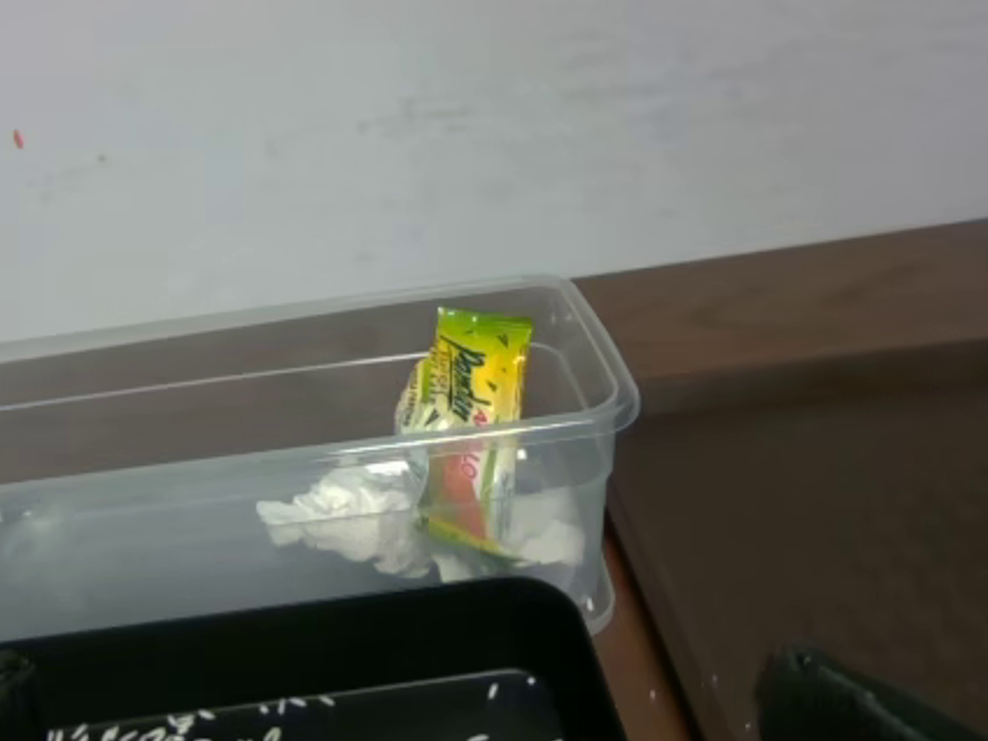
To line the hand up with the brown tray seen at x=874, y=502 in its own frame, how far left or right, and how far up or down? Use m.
0.223 meters right / 0.116 meters down
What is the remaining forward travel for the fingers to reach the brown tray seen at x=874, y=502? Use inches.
approximately 9.0 inches
